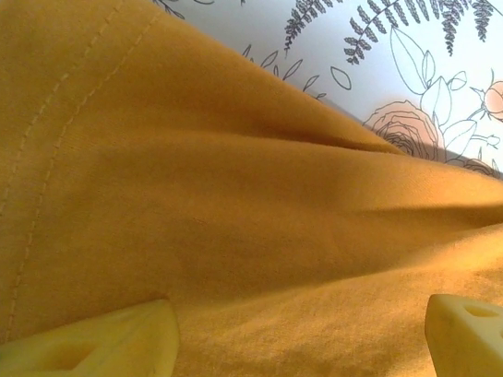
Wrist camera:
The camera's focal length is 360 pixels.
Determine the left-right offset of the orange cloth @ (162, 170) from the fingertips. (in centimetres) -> 3.4 centimetres left.
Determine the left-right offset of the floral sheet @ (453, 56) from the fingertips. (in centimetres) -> 5.9 centimetres right.
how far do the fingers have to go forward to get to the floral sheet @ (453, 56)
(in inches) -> 2.9 inches.
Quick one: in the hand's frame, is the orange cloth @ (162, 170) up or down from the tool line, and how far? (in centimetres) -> 3.6 centimetres up.
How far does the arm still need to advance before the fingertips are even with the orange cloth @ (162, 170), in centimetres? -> 1.1 centimetres.
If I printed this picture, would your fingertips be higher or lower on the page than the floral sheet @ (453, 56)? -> Lower.
